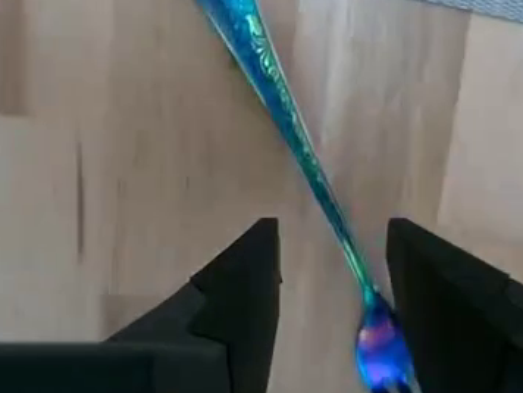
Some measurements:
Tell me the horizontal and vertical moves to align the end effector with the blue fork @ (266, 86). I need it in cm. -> Slide 1.8 cm to the left and 3.1 cm up.
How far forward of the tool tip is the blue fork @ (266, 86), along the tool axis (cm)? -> Still 2.1 cm.
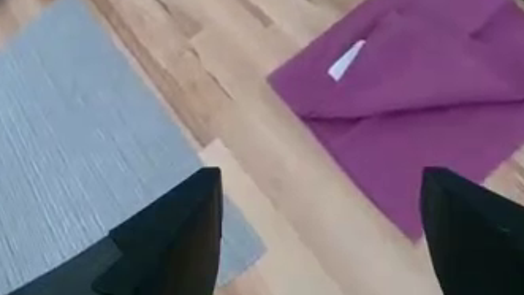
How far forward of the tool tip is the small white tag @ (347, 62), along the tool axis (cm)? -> Still 41.2 cm.
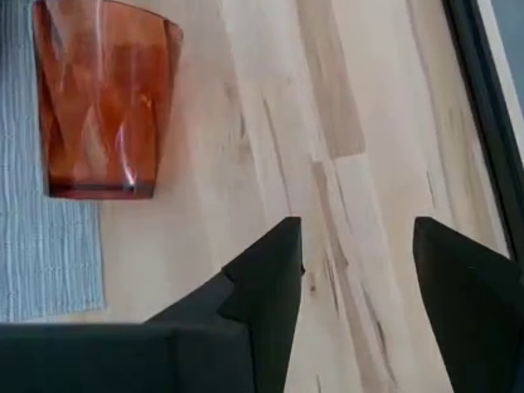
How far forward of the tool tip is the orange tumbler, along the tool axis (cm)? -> Still 13.6 cm.
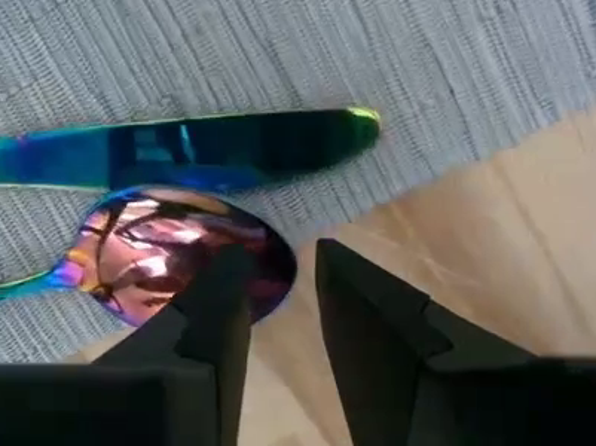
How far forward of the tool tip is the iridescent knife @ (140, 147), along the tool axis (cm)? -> Still 2.4 cm.
